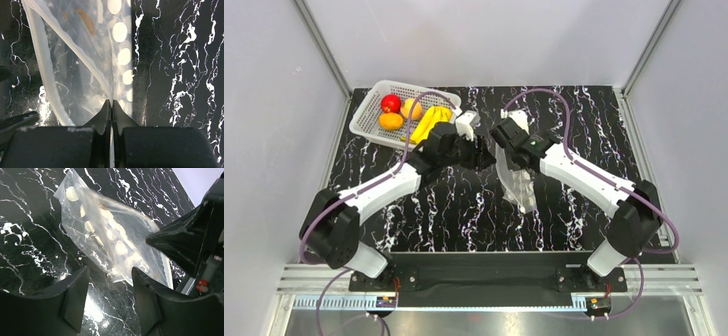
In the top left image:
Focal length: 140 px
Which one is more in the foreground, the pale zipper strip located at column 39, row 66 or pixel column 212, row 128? the pale zipper strip located at column 39, row 66
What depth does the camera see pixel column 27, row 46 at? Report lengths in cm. approximately 26.4cm
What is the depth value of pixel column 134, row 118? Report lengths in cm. approximately 32.6cm
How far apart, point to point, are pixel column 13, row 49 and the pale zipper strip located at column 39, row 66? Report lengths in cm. approximately 5.6cm
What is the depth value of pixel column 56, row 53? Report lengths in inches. approximately 10.8in
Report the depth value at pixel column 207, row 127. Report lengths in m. approximately 0.362m
